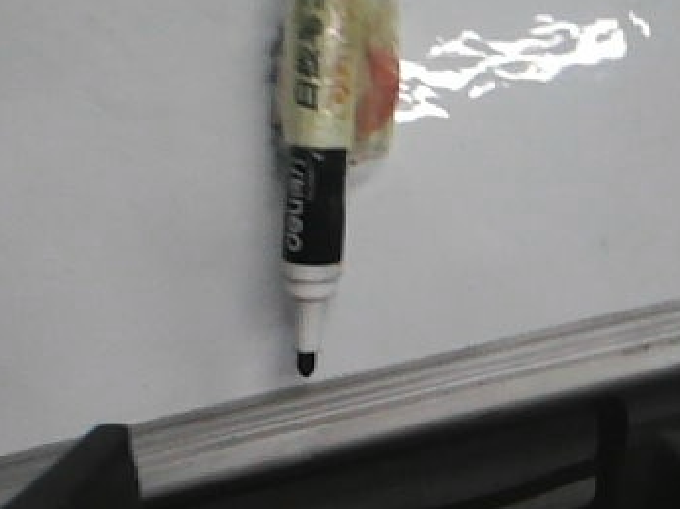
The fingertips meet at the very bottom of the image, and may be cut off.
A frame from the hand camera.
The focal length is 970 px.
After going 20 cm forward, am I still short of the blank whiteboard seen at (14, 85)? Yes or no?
No.
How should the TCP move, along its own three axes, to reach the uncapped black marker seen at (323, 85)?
Left: 0.5 in, up: 1.0 in, forward: 4.6 in.
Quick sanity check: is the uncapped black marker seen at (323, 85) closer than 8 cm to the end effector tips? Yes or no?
No.
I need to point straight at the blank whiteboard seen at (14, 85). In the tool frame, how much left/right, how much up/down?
Left: 3.4 in, up: 0.8 in.
